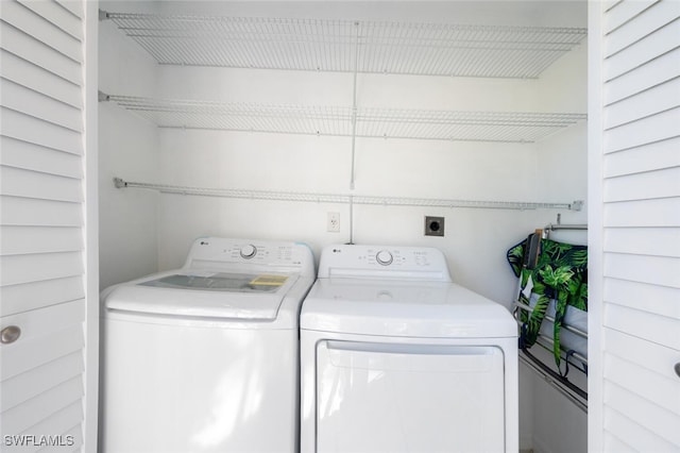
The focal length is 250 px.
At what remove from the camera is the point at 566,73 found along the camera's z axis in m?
1.29

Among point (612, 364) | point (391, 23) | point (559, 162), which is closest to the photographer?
point (612, 364)

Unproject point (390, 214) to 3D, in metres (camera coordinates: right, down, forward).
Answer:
(0.30, -0.07, 1.53)

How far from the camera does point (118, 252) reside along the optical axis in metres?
1.24

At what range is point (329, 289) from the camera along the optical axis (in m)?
1.02

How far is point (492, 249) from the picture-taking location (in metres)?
1.53

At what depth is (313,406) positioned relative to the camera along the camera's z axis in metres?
0.79

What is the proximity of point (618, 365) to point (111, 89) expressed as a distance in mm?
2110

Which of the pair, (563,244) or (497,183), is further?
(497,183)

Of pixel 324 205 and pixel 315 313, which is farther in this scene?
pixel 324 205

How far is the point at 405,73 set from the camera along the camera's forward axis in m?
1.50

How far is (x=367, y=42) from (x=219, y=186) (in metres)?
1.15

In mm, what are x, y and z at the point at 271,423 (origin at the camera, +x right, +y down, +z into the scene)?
(-216, 621, 799)

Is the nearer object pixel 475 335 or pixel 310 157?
pixel 475 335

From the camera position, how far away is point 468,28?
43.0 inches

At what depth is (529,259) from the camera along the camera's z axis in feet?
4.54

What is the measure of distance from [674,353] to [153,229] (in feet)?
6.85

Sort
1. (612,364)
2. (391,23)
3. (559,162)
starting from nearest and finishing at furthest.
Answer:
(612,364) → (391,23) → (559,162)

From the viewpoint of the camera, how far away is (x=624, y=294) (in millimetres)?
653

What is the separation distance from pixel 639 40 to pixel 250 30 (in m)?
1.47

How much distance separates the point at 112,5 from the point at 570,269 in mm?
2310

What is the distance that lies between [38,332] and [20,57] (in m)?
0.68

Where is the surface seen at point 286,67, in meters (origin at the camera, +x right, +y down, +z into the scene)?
(-0.32, -0.94, 1.50)
